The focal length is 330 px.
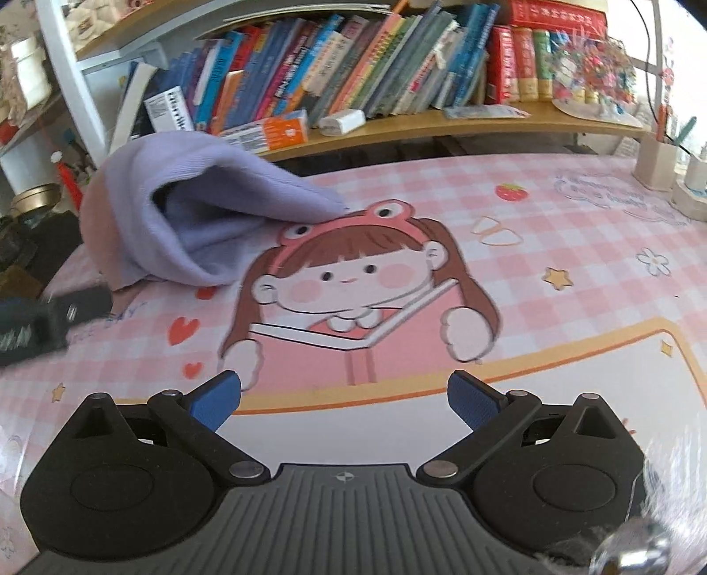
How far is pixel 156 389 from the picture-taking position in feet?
0.75

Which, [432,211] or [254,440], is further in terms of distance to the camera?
[432,211]

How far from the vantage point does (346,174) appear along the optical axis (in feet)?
1.36

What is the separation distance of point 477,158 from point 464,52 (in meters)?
0.18

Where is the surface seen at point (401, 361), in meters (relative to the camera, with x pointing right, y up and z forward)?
(0.038, -0.043, 0.207)

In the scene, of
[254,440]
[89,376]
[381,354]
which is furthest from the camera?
[89,376]

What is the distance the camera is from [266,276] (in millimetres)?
297

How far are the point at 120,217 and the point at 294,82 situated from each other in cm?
31.3

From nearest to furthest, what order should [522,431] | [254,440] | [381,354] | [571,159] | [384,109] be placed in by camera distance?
1. [522,431]
2. [254,440]
3. [381,354]
4. [571,159]
5. [384,109]

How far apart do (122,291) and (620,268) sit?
0.53 meters

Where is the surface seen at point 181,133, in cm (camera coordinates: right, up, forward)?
(-14.1, 14.2, 24.2)

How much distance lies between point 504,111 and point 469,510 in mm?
506

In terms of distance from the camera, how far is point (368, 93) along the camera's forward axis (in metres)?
0.43

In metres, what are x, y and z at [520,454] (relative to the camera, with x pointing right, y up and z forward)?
(0.037, -0.033, 0.056)

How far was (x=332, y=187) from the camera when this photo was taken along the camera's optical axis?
1.295 ft

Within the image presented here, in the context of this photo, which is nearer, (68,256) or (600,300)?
(600,300)

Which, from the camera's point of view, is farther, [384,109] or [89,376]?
[384,109]

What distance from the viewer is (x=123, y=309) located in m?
0.31

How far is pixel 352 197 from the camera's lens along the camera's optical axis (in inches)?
14.43

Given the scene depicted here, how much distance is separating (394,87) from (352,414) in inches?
17.80

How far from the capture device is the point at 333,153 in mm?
623

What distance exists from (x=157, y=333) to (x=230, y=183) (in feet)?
0.50

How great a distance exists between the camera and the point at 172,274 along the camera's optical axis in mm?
285
